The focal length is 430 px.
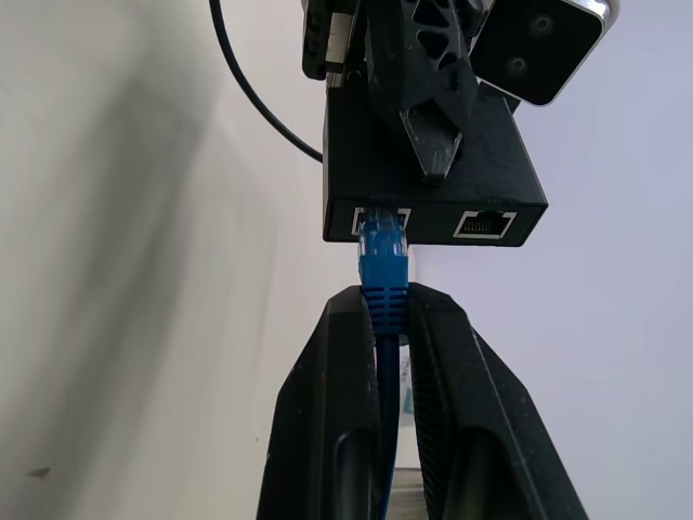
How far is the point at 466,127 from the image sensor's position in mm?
109

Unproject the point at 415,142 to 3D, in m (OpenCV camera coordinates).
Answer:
(0.018, -0.029, 0.105)

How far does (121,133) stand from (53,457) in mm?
132

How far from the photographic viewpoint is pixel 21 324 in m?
0.133

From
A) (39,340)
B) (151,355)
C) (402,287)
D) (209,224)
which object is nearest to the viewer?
(402,287)

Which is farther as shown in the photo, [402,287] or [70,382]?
[70,382]

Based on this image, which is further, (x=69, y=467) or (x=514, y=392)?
(x=69, y=467)

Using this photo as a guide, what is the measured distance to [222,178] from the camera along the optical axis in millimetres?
266

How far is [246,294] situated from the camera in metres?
0.268

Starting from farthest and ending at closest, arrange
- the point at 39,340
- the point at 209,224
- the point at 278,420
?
the point at 209,224 > the point at 39,340 > the point at 278,420

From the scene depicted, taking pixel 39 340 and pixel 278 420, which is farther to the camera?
pixel 39 340

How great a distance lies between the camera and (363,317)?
0.080m

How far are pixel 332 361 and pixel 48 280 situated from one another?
4.95 inches

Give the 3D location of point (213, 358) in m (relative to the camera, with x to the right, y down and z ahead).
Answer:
(-0.067, 0.052, 0.224)

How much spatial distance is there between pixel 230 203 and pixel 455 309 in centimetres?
21.5

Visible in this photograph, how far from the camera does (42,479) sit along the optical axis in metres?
0.132

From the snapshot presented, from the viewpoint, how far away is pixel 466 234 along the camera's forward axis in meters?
0.118

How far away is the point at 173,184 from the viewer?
0.222 metres

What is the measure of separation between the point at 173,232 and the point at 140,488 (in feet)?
0.376

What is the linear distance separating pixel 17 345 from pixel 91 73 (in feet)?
0.375

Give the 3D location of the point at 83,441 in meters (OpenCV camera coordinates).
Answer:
(-0.090, 0.063, 0.147)

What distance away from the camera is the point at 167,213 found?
0.213 meters

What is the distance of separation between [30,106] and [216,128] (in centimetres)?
12.5
